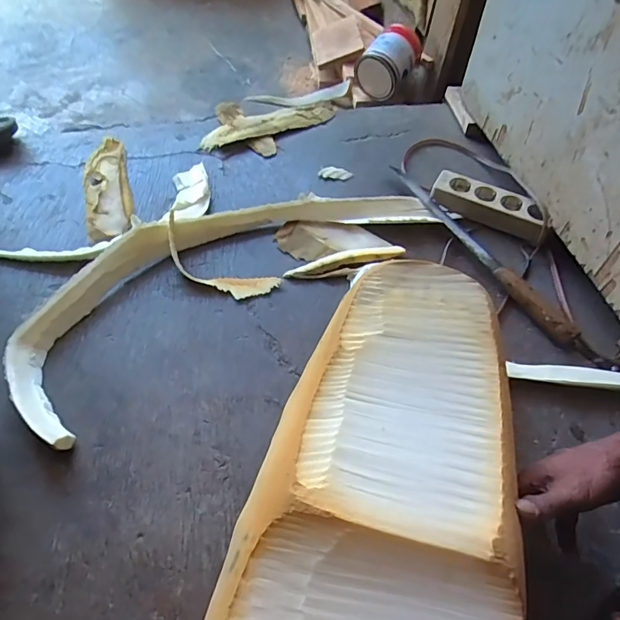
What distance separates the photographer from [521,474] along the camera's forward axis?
47.3 cm

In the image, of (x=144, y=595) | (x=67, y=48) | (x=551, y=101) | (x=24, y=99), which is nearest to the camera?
(x=144, y=595)

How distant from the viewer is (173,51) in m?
1.25

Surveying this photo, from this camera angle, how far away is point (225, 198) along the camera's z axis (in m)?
0.79

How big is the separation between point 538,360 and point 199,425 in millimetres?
467

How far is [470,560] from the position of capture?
0.38m

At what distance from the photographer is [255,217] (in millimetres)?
742

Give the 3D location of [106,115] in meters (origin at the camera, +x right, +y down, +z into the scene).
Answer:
(-0.483, -0.460, 1.104)

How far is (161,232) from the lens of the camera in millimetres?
694

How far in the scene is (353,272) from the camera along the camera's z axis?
2.317 feet

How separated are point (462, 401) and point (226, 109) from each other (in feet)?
2.41

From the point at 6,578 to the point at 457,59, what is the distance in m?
1.24

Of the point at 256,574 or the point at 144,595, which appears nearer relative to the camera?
the point at 256,574

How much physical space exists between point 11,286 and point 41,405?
0.706ft

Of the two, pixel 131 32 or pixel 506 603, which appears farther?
pixel 131 32

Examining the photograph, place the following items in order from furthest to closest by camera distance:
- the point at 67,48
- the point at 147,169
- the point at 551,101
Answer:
the point at 67,48, the point at 147,169, the point at 551,101

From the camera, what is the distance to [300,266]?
70.9 cm

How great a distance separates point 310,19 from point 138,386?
116.1cm

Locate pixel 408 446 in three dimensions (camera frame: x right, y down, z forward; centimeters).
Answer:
(9.2, 12.8, 43.7)

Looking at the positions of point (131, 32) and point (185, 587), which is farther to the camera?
point (131, 32)

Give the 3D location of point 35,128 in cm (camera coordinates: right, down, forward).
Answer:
(-63.0, -41.6, 107.0)

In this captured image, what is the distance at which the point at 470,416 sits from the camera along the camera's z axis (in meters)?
0.46

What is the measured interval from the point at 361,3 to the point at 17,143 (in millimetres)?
967
